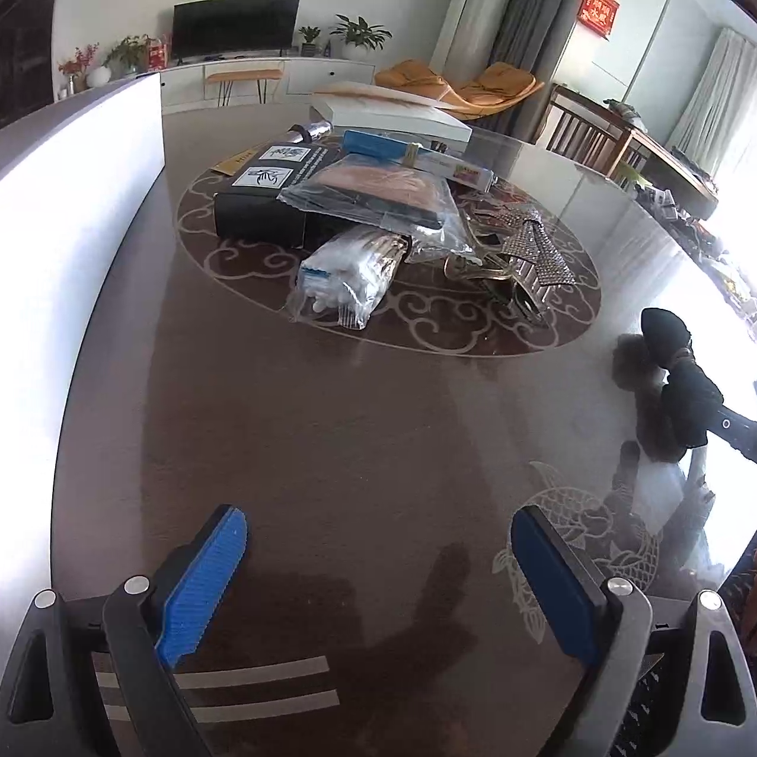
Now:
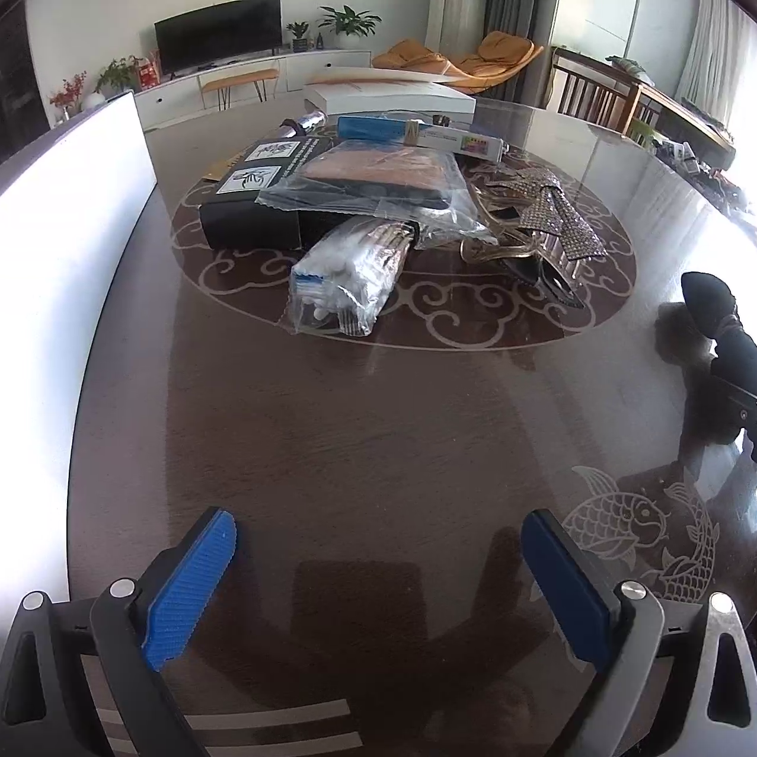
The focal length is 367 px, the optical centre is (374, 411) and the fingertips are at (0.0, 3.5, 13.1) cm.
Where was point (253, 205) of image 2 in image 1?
[271, 202]
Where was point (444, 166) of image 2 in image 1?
[439, 191]
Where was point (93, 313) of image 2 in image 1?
[95, 286]
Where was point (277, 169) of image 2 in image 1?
[289, 171]
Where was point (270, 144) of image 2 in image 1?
[282, 147]
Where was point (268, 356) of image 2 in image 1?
[267, 339]
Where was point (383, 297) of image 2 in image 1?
[378, 298]
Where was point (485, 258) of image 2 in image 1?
[466, 276]
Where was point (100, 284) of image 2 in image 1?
[104, 258]
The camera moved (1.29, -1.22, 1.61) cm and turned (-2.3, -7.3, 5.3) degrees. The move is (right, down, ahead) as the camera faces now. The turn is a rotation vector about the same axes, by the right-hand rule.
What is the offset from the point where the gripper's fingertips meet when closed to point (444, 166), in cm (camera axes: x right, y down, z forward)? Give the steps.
Match in image 1: (439, 191)
Lens distortion: too large to triangulate
Depth ≈ 17.6 cm
Right of the camera ≈ 4.1 cm
Down from the camera ≈ -14.3 cm
Offset = (right, down, depth) − fingertips = (4.1, -14.3, 17.6) − (0.0, 3.5, 13.1) = (4.1, -17.8, 4.5) cm
If I closed now, would that point be between the fingertips? no
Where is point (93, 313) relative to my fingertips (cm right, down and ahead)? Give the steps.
Match in image 1: (95, 286)
Lens distortion: large, but it has little effect on this depth
With the camera's turn undone = (95, 286) rotated by (2.3, 7.3, -5.3) degrees = (150, 303)
Parallax in x = 150 − 93 = 57 px
Pixels from centre = 150 − 374 = -224 px
Depth = (focal length × move right − pixels from centre × move ahead) ÷ parallax = (367 × 1.29 − (-224) × 1.61) ÷ 57 = (473.43 − (-360.64)) ÷ 57 = 834.07 ÷ 57 = 14.6 cm
Right of the camera ≈ -14.8 cm
Down from the camera ≈ -5.2 cm
Offset = (right, down, depth) − fingertips = (-14.8, -5.2, 14.6) − (0.0, 3.5, 13.1) = (-14.8, -8.7, 1.5) cm
If I closed now, would that point be between the fingertips? no
